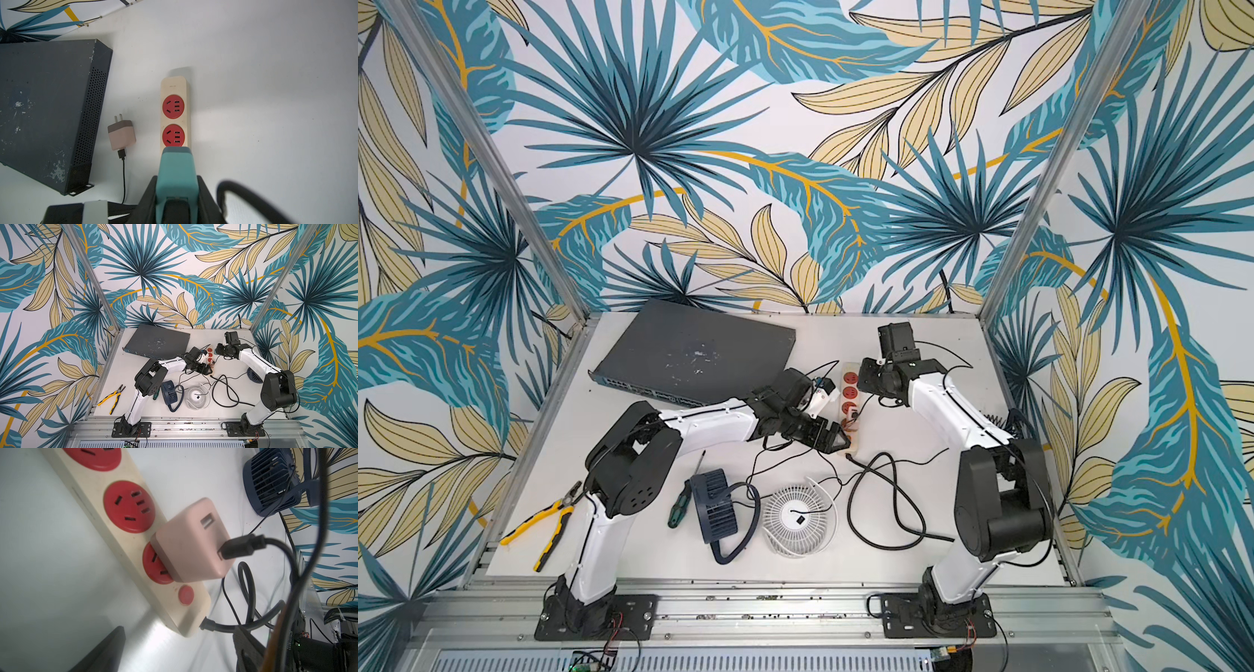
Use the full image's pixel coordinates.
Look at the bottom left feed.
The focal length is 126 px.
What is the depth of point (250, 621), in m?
0.139
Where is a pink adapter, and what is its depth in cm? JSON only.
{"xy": [193, 541], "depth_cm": 6.5}
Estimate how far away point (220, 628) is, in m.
0.129
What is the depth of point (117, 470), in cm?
9.1
